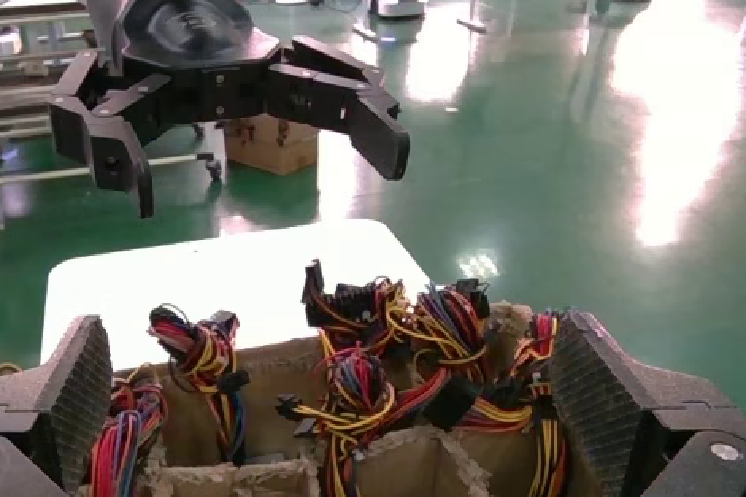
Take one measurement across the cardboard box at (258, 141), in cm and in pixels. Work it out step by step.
Real span: about 46.2 cm
Opposite edges: (226, 133), (318, 156)
Apparent span = sqrt((318 - 226)^2 + (156 - 133)^2) = 95 px
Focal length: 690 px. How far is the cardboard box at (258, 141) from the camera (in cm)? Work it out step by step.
Depth = focal length * real span / apparent span = 690 * 46.2 / 95 = 335.6 cm
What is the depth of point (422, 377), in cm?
50.4
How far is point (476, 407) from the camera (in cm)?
41.8
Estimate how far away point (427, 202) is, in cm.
306.2
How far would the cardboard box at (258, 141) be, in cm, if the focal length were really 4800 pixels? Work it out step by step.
Depth = focal length * real span / apparent span = 4800 * 46.2 / 95 = 2334.3 cm
